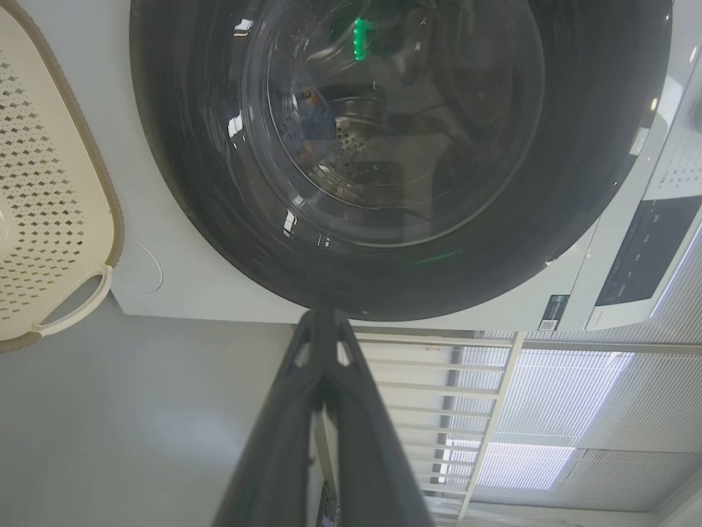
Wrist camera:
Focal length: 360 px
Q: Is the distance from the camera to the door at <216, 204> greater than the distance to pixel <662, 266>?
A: Nope.
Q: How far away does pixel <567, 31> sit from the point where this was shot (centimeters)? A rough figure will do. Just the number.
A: 29
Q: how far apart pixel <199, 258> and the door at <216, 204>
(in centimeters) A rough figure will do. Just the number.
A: 12
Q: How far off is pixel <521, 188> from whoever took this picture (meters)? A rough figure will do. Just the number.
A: 0.37
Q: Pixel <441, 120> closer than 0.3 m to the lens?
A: Nope.
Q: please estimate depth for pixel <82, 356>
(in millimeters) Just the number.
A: 496
